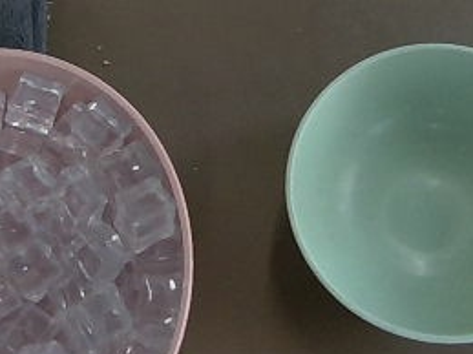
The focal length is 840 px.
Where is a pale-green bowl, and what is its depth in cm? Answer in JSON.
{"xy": [444, 185], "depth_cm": 41.8}
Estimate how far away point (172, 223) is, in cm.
35.9
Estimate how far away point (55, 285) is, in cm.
38.8
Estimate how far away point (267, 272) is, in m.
0.428
